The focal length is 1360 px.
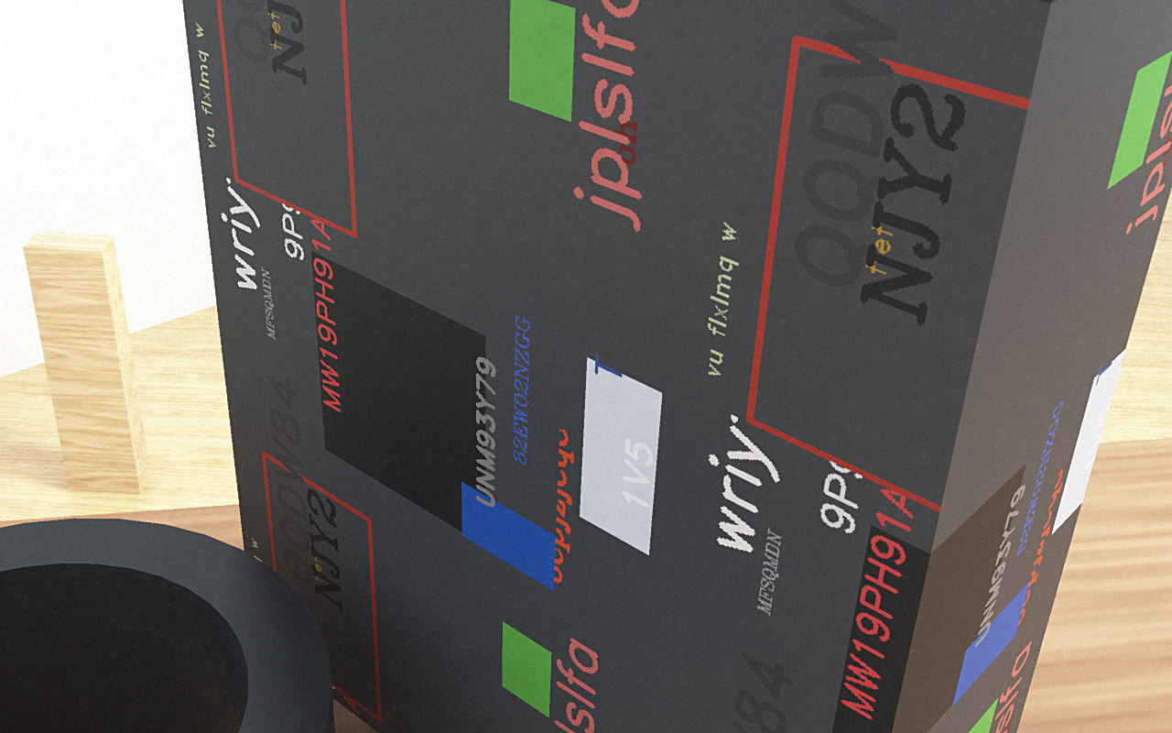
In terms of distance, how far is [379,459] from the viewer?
0.25m

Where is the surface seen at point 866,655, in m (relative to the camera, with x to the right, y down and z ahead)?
(0.038, 0.039, 0.185)

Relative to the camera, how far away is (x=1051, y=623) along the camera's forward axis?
32.6 cm

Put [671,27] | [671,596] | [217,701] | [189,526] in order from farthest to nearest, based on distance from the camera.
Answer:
[189,526], [217,701], [671,596], [671,27]

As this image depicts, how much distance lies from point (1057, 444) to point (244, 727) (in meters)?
0.14

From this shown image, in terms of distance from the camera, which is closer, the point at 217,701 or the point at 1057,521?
the point at 1057,521

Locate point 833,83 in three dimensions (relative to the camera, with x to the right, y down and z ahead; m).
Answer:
(0.028, -0.032, 0.155)

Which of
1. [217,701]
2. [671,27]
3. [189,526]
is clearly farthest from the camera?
[189,526]

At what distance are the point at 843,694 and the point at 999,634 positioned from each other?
0.04 metres

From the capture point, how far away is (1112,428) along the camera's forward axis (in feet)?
10.19

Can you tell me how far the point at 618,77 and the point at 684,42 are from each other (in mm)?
12

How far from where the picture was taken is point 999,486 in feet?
0.60

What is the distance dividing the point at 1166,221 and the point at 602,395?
14.109 ft

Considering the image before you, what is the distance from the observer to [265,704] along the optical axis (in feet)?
0.75

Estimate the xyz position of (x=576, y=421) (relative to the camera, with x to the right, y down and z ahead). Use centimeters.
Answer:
(-0.1, 0.8, 20.7)

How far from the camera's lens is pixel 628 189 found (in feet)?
0.60

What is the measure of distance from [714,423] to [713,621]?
34 mm

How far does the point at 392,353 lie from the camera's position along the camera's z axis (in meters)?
0.23

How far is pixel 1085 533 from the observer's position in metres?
0.36

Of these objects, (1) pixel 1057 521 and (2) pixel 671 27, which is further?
(1) pixel 1057 521

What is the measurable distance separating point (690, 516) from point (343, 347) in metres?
0.08

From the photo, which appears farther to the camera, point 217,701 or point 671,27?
point 217,701

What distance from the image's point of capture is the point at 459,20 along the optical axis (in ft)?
0.63
